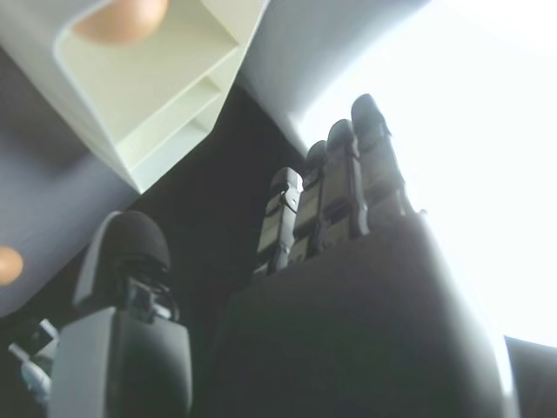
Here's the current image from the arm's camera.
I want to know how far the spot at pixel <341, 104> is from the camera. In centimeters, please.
approx. 58.8 cm
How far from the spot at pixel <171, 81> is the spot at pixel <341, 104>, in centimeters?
approx. 43.2 cm
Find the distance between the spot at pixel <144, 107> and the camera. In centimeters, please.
approx. 21.1 cm
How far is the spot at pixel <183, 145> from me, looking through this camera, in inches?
approx. 16.5 in
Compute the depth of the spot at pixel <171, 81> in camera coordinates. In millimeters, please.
approx. 222 mm
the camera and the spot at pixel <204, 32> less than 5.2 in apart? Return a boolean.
false
